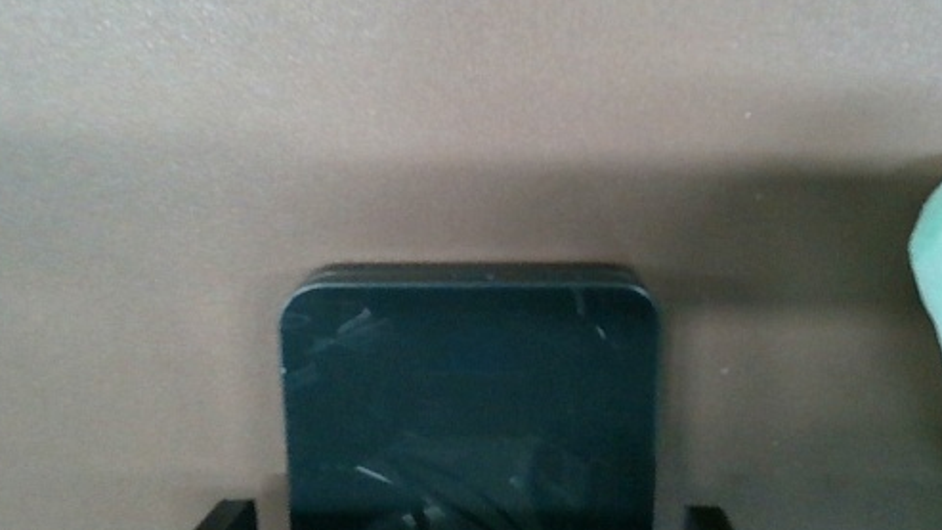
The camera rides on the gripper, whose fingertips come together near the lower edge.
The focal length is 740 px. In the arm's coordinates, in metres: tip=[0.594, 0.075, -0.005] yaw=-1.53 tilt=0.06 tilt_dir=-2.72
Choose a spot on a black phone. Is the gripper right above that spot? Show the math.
Black phone: pixel (467, 463)
Spot straight below the gripper: (477, 525)
Offset right in the image ≈ -0.001 m
Offset up in the image ≈ 0.024 m
Image right, in the arm's axes = (cos(yaw), sin(yaw)) = (cos(-1.53), sin(-1.53)) = (0.041, -0.999)
Image up, in the arm's axes = (-sin(yaw), cos(yaw)) = (0.999, 0.041)
Move = offset right · image right + offset up · image up = -0.001 · (0.041, -0.999) + 0.024 · (0.999, 0.041) = (0.024, 0.002) m
New position = tip + move = (0.594, 0.075) + (0.024, 0.002) = (0.618, 0.077) m
Distance to move = √(0.024² + 0.002²) = 0.024 m
Lined up (within 0.02 m)? 0.024 ≥ 0.02, so no
